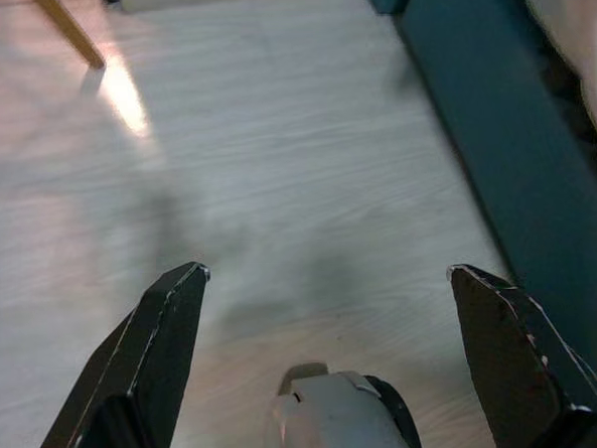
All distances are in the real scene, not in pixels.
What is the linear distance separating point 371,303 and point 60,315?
419 millimetres

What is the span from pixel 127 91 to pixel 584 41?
0.628 metres

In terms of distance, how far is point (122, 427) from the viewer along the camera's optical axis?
2.65 inches

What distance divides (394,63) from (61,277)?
2.202ft

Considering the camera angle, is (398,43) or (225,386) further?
(398,43)

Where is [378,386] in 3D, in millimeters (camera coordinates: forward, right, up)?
(284, 56, -113)

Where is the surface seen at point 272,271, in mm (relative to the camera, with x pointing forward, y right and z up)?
(588, -38, -67)

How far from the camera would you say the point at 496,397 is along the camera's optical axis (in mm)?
82

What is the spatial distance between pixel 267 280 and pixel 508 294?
0.510 metres

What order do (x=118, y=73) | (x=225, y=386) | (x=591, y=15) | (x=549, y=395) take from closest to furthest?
(x=549, y=395), (x=591, y=15), (x=225, y=386), (x=118, y=73)

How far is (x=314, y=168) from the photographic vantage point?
0.659 m

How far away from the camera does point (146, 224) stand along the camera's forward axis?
591 millimetres

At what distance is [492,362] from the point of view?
85 mm

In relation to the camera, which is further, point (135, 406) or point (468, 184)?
point (468, 184)

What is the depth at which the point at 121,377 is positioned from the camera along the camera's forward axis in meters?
0.068

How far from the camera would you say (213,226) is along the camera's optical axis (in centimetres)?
60.2

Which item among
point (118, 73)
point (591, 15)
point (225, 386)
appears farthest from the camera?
point (118, 73)

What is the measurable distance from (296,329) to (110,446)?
0.509m

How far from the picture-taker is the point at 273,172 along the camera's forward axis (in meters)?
0.646

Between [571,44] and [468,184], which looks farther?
[468,184]

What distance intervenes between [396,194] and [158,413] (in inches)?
24.39

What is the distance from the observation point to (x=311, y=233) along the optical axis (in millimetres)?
616

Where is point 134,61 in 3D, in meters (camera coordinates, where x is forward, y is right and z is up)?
(0.688, -0.278, 0.275)
